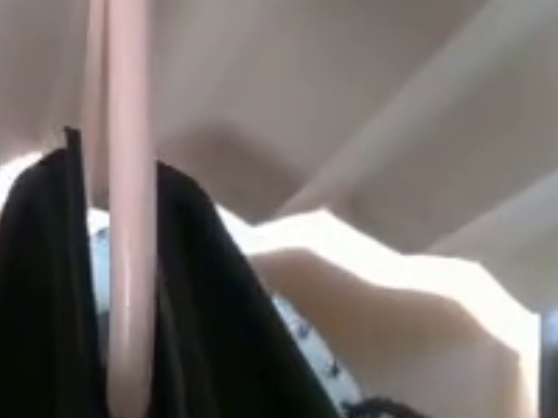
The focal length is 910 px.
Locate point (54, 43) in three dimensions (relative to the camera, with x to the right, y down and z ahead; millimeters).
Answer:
(-210, -157, 847)

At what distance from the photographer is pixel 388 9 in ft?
2.489

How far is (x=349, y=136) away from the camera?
941 millimetres

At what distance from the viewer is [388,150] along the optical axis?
966 millimetres

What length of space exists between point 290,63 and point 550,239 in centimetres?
41.8

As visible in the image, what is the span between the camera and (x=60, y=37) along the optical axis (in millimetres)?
837

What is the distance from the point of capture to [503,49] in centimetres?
78.3

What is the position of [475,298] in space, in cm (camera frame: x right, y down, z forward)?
(23.1, 11.2, 123.3)

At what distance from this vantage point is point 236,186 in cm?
106.7

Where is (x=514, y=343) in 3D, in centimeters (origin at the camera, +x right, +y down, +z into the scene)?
(27.6, 16.6, 123.3)

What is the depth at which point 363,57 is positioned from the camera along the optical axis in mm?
828

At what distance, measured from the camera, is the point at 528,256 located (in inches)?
45.61

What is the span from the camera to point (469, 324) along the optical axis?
48.20 inches
